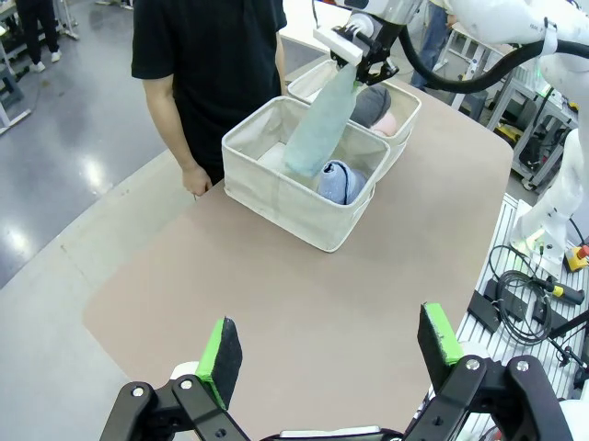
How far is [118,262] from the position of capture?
1.49 meters

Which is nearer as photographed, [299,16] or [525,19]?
[525,19]

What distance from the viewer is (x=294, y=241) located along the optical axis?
2.167ft

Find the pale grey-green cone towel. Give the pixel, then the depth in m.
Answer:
(317,129), 0.545 m

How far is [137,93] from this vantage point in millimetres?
2326

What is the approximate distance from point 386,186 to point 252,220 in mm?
326

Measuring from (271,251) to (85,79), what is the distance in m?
2.93

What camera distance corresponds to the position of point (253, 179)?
2.024 ft

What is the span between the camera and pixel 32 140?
1951mm

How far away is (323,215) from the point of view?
0.58 meters

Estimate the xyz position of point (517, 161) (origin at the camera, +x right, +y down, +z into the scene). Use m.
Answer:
(1.745, -0.499, 2.165)

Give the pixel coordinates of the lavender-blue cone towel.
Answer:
(339, 179)

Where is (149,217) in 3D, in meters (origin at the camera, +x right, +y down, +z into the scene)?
(-0.767, -0.041, 1.658)

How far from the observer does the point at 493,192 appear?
0.81m

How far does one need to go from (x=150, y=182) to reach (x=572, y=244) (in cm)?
204.9

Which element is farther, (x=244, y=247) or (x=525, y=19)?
(x=244, y=247)

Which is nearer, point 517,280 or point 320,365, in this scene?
point 320,365

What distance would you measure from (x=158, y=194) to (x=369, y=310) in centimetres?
150.3

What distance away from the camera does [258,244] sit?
647 millimetres
